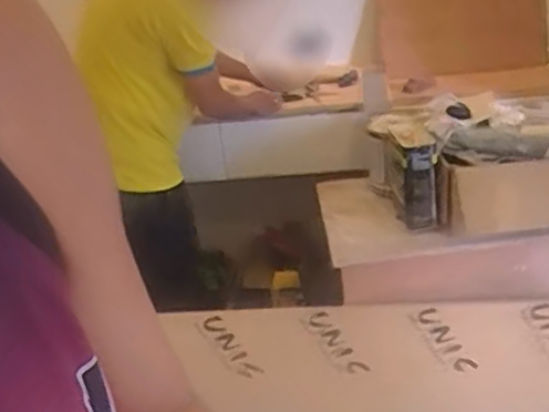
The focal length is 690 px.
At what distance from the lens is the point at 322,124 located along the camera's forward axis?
2.331 m

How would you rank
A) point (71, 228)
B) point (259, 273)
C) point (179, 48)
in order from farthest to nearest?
1. point (259, 273)
2. point (179, 48)
3. point (71, 228)

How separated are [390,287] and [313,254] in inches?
32.40

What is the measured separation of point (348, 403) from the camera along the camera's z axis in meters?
2.017

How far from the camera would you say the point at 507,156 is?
1.718 metres

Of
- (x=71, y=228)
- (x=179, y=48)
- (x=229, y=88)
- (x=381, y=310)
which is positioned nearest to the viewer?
(x=71, y=228)

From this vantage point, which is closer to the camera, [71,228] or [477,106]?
[71,228]

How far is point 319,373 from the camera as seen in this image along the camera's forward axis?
203.1 cm

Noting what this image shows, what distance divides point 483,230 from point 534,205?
5.32 inches

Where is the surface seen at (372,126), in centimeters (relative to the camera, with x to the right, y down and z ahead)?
(28.3, -22.8, 198.2)

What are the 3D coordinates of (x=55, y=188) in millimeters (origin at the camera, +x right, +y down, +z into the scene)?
(-91, -7, 290)

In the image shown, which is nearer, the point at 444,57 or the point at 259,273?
the point at 444,57

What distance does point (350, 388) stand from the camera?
201.3 centimetres

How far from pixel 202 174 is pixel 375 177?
28.36 inches

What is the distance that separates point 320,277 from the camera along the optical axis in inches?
106.12

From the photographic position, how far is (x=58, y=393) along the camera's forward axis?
0.273 meters

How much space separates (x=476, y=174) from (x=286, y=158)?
81.1 cm

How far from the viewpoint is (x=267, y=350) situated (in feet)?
6.712

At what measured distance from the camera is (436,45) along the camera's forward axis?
7.836 feet

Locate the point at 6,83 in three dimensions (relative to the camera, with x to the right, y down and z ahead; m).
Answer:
(-0.101, -0.046, 0.265)

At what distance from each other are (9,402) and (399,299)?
68.95 inches

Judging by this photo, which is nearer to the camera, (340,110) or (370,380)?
(370,380)

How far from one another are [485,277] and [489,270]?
23 millimetres
